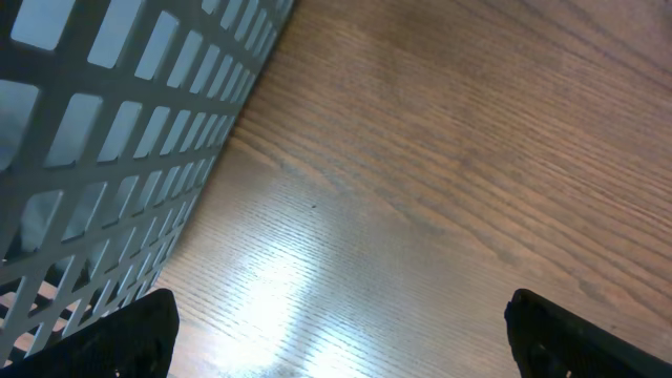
Tell me whether the grey basket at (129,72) is left or right of the end effector.
1) right
2) left
2)
How much do I need to move up or down, in my own frame, to center the gripper on the grey basket?
1) up: 56mm
2) down: 56mm
1)
Quick check: fingertips to the grey basket, along the approach axis, how far?
1) 30mm
2) 119mm
3) 59mm
3)
